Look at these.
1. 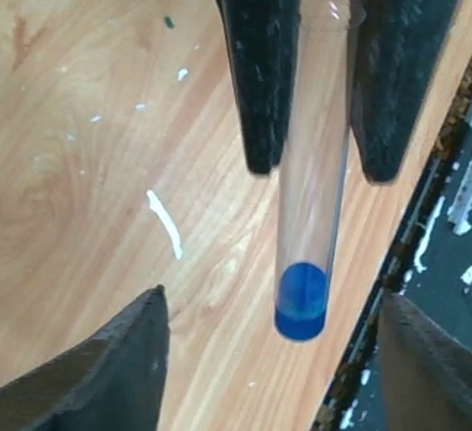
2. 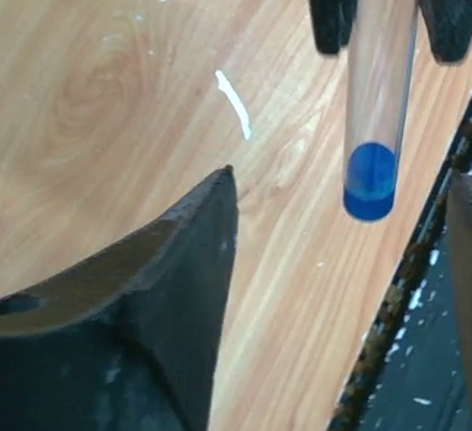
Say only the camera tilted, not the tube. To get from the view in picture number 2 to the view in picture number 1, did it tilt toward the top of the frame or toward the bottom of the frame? toward the top of the frame
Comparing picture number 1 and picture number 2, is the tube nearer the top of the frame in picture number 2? yes
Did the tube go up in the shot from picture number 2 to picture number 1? no
